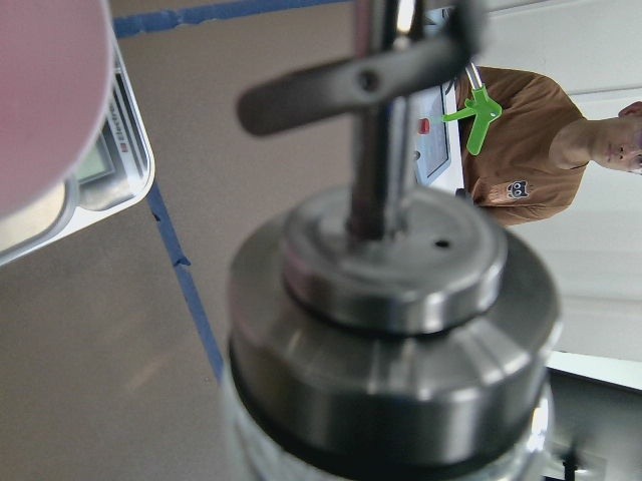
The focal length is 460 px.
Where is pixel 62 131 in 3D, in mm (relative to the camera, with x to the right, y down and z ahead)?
(-54, -22, 96)

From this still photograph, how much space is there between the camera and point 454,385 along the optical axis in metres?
0.113

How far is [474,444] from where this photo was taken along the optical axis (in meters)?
0.120

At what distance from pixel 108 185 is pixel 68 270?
0.045m

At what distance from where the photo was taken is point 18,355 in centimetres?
19.7

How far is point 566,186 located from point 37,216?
1.498 metres

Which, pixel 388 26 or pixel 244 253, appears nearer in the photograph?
pixel 388 26

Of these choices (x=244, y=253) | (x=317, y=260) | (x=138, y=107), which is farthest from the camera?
(x=138, y=107)

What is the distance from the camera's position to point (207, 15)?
0.948ft

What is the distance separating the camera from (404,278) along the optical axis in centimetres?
12.0

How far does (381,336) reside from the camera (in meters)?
0.120

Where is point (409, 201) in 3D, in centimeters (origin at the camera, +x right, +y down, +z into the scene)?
(2.6, -1.1, 13.9)

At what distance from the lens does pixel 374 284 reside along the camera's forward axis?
0.118 m

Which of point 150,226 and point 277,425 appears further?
point 150,226

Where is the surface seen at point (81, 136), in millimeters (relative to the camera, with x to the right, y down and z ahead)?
(-49, -21, 94)

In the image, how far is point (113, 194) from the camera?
0.694 feet

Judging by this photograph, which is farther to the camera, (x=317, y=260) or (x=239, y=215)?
(x=239, y=215)

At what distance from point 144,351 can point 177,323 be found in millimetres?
26

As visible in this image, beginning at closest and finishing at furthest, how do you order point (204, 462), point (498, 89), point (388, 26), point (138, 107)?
point (388, 26) < point (138, 107) < point (204, 462) < point (498, 89)

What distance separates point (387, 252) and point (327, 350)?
31 millimetres

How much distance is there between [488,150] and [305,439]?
1422mm

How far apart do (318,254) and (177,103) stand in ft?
0.607

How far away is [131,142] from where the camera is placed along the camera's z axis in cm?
21.9
